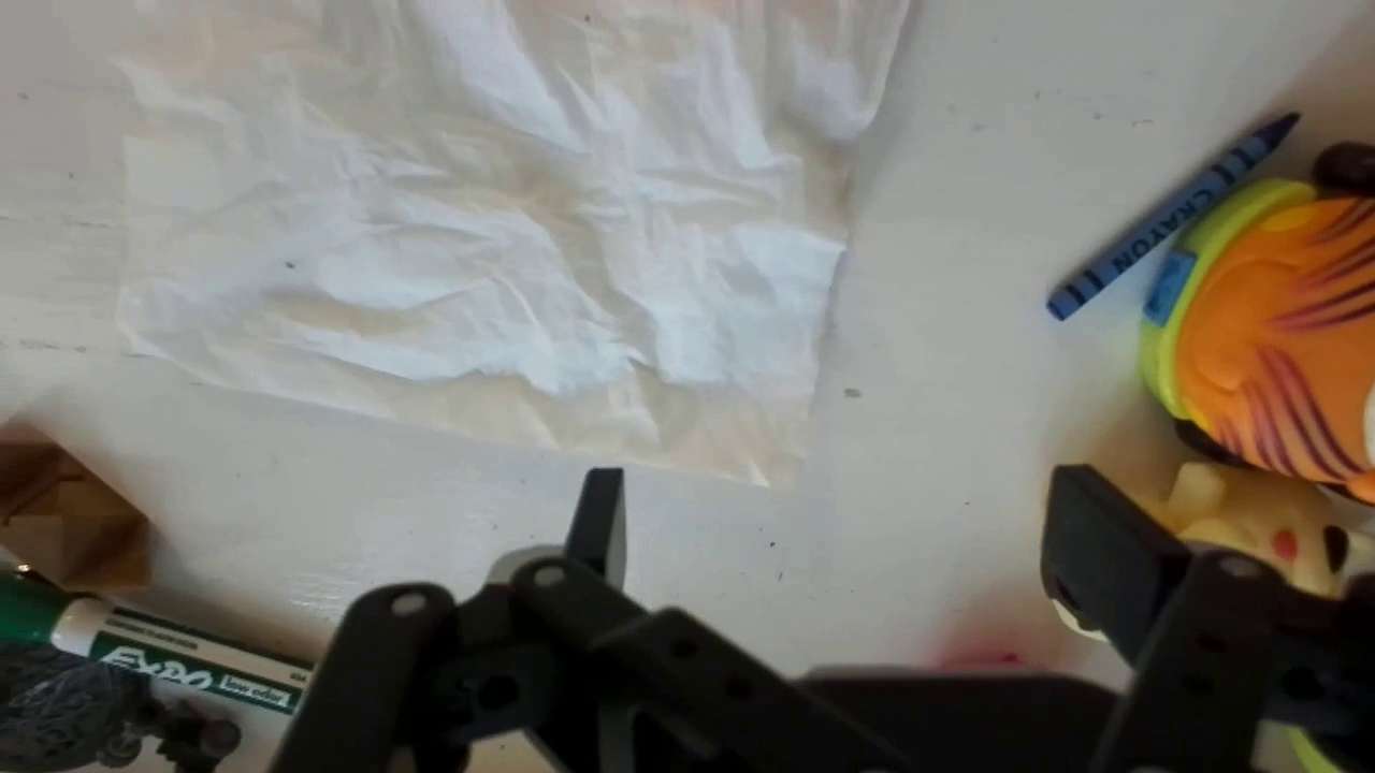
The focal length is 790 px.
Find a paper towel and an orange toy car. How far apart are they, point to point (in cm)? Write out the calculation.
Paper towel: pixel (516, 247), depth ≈ 23.1 cm
Orange toy car: pixel (1278, 332), depth ≈ 21.5 cm
Difference across the image ≈ 21.3 cm
Depth difference = 23.1 − 21.5 = 1.6 cm
Total distance = √(difference across the image² + depth difference²) = √(21.3² + 1.6²) = 21.4 cm
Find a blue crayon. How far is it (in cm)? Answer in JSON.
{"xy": [1164, 224], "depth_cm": 23.9}
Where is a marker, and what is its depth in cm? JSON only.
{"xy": [199, 656], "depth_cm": 26.4}
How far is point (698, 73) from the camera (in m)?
0.21
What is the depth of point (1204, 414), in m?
0.24
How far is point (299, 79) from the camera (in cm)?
20.9
